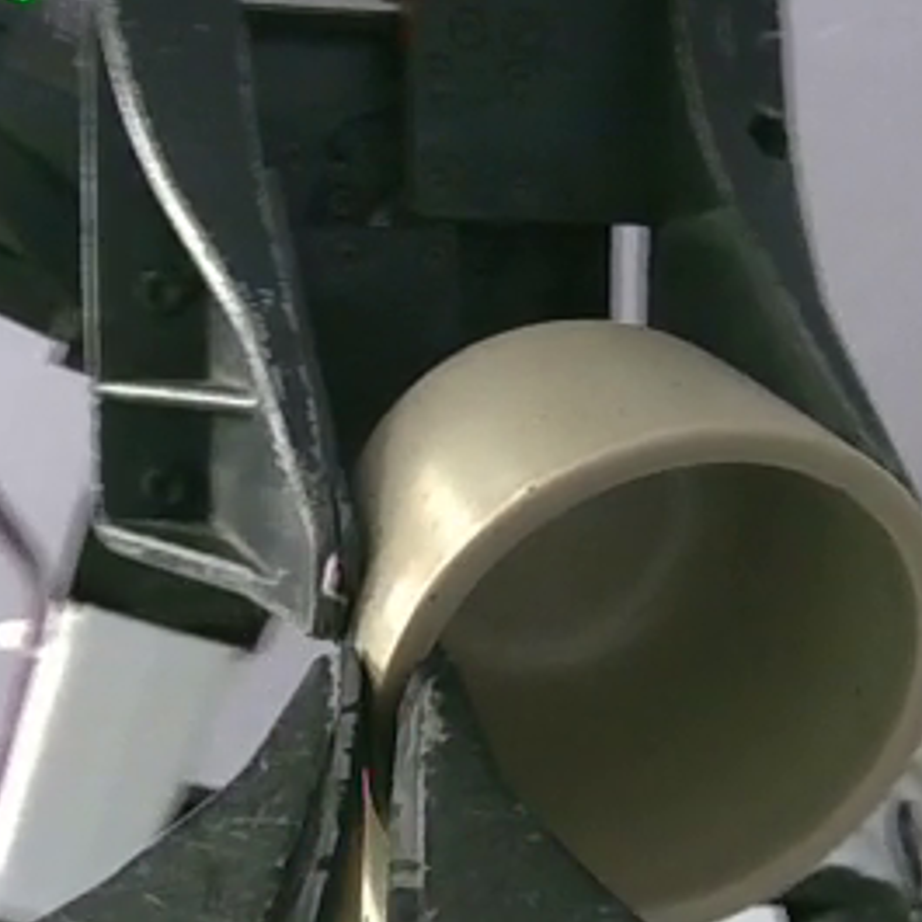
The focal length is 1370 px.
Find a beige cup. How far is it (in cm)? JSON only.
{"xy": [683, 603], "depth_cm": 18.7}
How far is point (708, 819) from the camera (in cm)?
16.8
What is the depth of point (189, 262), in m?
0.209
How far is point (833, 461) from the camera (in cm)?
13.7
